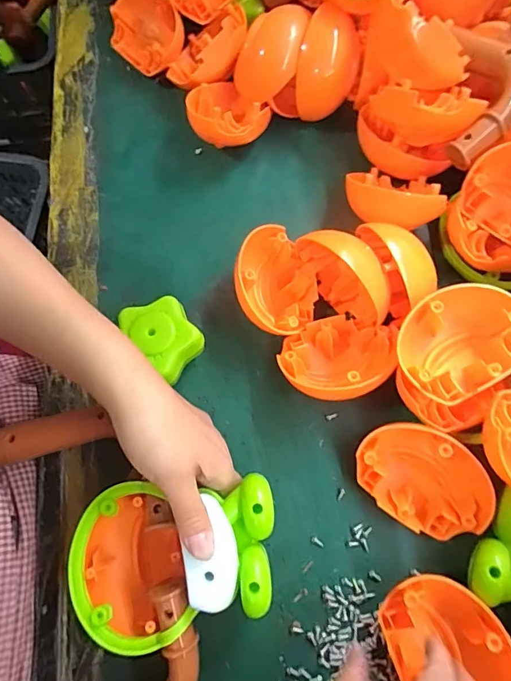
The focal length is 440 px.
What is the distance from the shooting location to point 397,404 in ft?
1.119

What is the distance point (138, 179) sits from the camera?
1.380 ft

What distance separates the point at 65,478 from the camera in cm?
34.0

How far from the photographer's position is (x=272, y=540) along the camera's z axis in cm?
33.2

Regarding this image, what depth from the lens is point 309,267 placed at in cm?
36.8

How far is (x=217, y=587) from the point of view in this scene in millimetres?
272

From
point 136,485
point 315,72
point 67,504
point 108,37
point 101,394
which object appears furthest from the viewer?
point 108,37

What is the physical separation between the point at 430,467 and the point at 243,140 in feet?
1.034

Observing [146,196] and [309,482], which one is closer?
[309,482]

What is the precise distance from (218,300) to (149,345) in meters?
0.082

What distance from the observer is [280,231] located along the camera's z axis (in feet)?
1.195

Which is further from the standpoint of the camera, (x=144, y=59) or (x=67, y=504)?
(x=144, y=59)

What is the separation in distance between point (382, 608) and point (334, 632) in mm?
42

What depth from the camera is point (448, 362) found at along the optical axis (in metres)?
0.330

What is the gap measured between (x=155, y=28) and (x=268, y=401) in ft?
1.261

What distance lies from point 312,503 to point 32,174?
0.763 meters

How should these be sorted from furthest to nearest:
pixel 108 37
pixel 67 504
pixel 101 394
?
pixel 108 37 → pixel 67 504 → pixel 101 394

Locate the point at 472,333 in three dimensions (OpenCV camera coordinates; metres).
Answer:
(0.160, -0.005, 0.327)

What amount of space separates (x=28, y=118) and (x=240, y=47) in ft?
2.640

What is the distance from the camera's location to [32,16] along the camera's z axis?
898mm

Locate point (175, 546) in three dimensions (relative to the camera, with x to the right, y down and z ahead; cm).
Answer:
(-5.3, 13.6, 29.3)

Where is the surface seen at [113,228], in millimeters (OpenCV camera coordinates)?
(-132, -105, 404)

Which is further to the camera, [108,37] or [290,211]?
[108,37]
